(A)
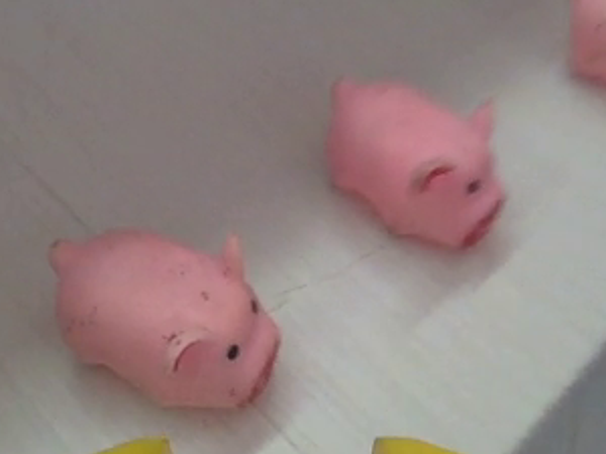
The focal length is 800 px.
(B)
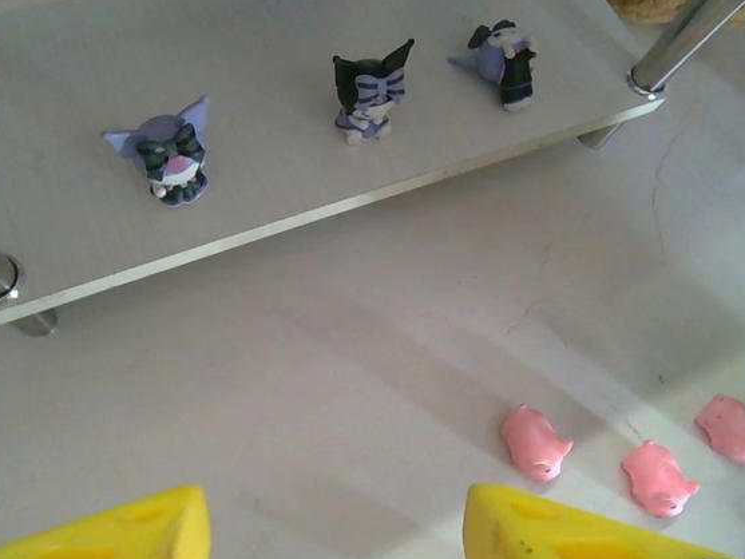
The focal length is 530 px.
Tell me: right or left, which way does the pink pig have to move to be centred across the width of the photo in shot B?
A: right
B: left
B
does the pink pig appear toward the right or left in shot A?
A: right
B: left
B
